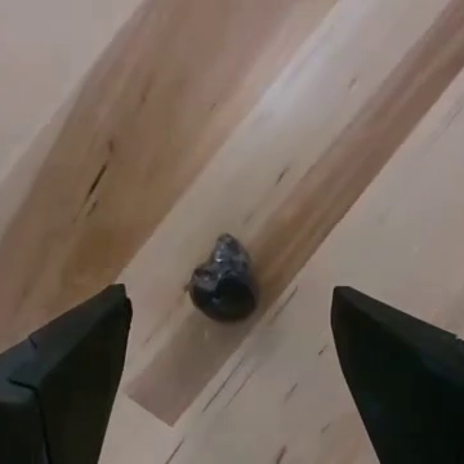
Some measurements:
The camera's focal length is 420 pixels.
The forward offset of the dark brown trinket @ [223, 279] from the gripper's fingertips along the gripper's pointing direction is 1.5 cm.
